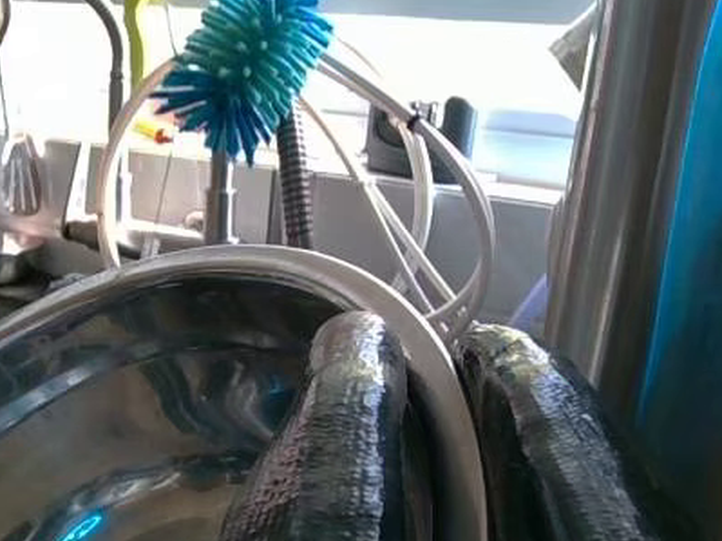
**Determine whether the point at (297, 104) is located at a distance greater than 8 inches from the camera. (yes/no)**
yes

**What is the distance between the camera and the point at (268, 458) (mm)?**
approximately 68 millimeters

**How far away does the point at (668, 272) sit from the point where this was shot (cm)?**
approximately 16.0 centimeters

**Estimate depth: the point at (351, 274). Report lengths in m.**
approximately 0.136 meters

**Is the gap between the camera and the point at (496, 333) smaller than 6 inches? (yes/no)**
yes

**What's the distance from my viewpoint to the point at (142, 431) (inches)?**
approximately 6.5 inches

